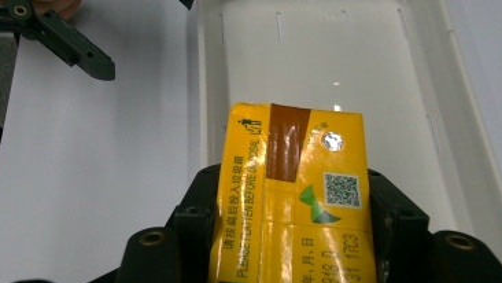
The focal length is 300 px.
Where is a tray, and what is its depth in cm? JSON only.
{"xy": [350, 62], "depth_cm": 27.1}
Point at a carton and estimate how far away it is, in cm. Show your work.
Pixel: (294, 220)
Edges: (217, 216), (369, 216)
Size in pixels = 369 − 217 = 152 px
Real size ≈ 3.9 cm
Depth = focal length × real size / size in pixels = 300 × 3.9 / 152 = 7.7 cm
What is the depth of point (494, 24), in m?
0.292
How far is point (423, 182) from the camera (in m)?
0.236
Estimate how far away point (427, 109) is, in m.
0.256
